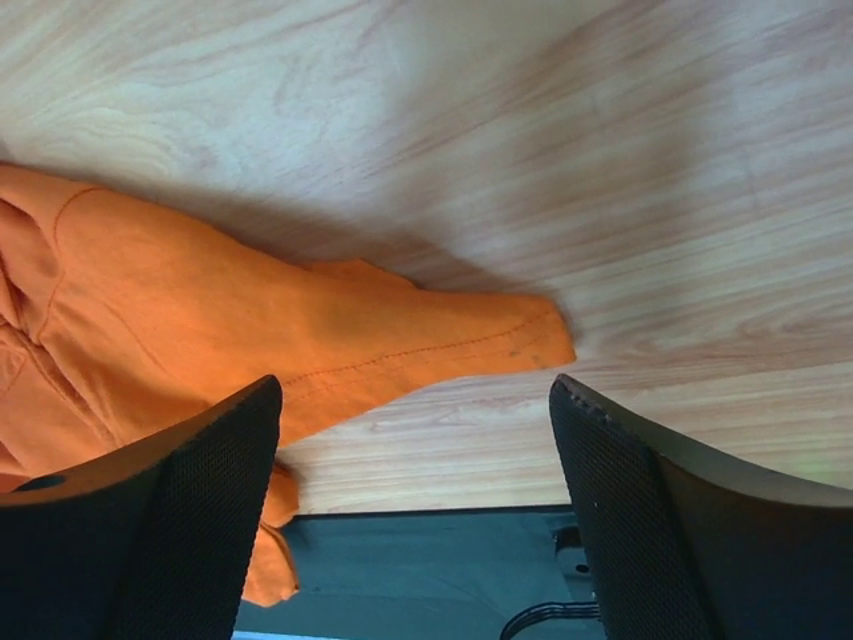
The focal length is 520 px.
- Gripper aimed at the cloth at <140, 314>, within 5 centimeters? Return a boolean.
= false
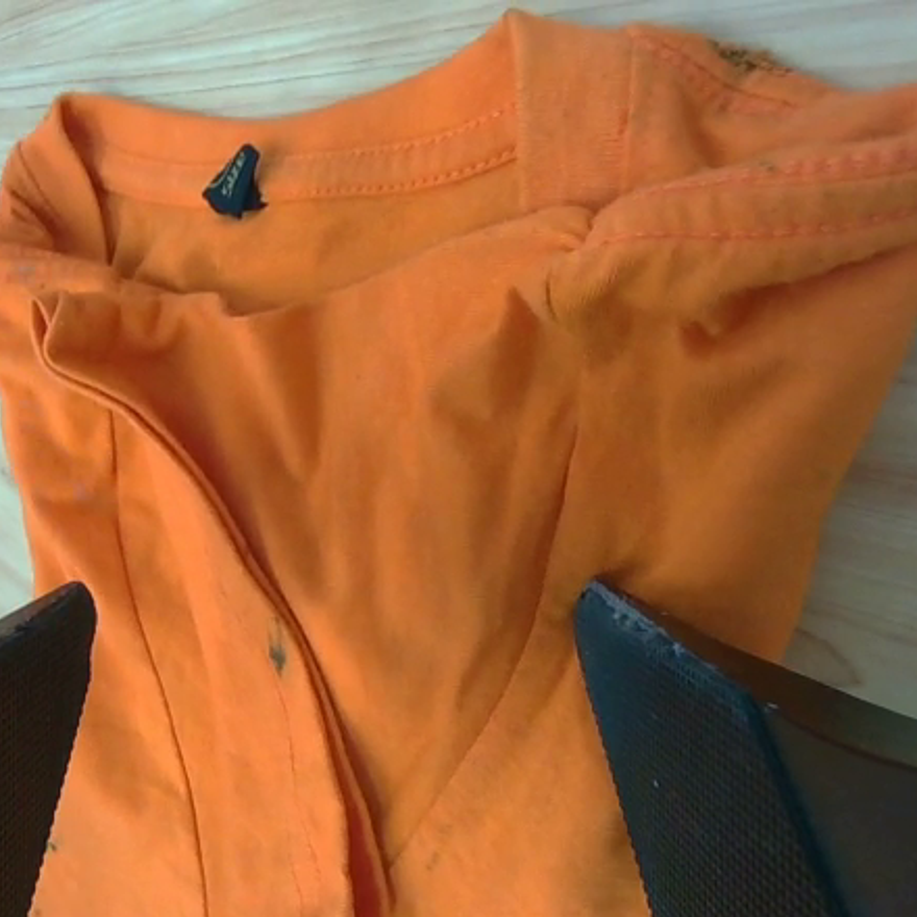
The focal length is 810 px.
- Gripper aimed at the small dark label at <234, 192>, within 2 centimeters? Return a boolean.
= false
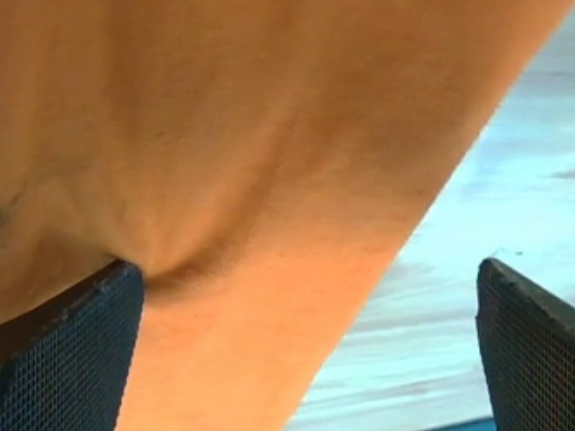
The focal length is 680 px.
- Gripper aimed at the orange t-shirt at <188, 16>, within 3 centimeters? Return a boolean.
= false
